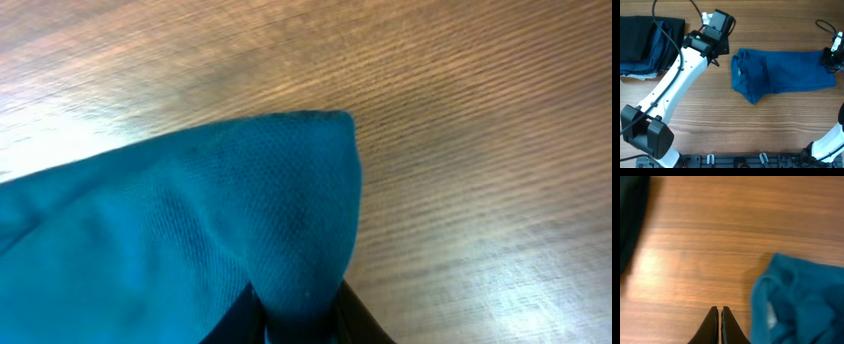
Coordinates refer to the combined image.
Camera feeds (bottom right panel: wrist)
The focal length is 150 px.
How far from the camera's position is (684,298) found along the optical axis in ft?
0.92

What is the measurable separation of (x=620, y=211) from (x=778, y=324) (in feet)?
1.09

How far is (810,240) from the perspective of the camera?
1.026ft

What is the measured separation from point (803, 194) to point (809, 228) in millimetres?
75

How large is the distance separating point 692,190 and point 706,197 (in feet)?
0.11

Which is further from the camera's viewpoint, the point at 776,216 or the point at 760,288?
the point at 776,216

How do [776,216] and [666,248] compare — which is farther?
[776,216]

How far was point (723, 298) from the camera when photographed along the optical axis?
285mm

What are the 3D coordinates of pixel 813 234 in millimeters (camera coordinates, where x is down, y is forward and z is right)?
(-51, 315, 163)

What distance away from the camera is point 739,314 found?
284mm

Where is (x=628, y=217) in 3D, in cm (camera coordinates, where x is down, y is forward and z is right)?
(-7.5, 25.3, -18.3)

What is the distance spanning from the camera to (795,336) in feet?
0.91

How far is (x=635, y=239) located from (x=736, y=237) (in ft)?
0.64

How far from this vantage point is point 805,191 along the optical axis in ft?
1.07

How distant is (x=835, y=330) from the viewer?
28.6 cm

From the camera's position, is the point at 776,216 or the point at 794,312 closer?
the point at 794,312

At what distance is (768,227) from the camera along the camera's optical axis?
309mm
